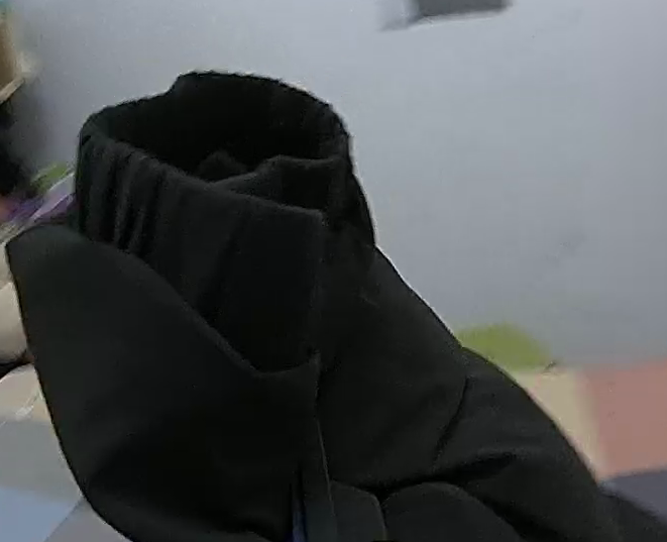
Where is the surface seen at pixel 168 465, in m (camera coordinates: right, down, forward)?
(-0.022, 0.026, 0.079)

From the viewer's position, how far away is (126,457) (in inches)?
3.07

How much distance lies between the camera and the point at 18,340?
166.1cm

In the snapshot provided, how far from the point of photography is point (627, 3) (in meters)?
1.379

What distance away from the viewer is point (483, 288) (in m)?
1.789

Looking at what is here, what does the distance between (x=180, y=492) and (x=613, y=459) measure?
26.01 inches

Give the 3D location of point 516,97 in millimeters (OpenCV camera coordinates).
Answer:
(492, -458, 1565)

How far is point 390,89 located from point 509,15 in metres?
0.388

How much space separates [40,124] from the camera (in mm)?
1977

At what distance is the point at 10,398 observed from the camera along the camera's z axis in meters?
0.991

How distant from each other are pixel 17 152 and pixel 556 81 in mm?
1822

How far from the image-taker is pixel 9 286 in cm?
167.1

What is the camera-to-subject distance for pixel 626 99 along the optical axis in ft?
4.845

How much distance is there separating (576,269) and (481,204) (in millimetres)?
335

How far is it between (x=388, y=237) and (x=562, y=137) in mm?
581

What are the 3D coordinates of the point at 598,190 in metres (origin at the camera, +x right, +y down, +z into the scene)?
(0.732, -0.220, 1.592)

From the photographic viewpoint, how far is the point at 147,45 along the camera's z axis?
178.1 cm

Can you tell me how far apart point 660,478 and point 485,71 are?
4.055 feet
